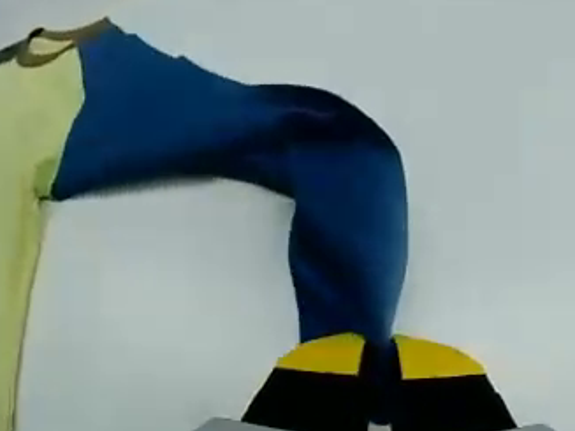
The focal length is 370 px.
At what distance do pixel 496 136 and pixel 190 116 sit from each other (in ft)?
0.65

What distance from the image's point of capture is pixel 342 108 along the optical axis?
0.637ft

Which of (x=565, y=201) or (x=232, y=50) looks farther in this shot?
(x=232, y=50)

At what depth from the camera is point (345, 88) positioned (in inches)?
9.66

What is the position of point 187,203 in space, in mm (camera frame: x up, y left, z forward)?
(5, 55, 200)

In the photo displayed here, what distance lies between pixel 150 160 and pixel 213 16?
0.655 ft

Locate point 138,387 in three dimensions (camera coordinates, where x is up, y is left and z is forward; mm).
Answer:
(-77, 70, 145)

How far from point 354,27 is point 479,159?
0.582 feet

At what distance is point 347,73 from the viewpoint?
25.7 centimetres

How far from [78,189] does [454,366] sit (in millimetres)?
219

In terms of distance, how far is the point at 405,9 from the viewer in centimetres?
32.0

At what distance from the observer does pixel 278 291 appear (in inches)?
6.61

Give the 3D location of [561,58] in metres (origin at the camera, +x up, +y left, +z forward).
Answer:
(0.151, -0.265, 0.268)

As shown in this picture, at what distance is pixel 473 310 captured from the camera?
15.2 cm

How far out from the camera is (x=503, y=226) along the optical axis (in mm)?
175

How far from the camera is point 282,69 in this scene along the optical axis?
0.26m

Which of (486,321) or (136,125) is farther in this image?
(136,125)

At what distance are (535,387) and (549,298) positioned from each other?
48 millimetres

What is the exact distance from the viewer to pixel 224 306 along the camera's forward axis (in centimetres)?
16.5

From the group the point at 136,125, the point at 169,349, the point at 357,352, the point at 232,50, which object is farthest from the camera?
the point at 232,50

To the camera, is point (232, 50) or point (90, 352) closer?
point (90, 352)

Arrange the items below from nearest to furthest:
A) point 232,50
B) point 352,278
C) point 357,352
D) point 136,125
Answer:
point 357,352
point 352,278
point 136,125
point 232,50

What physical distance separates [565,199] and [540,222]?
0.098 feet
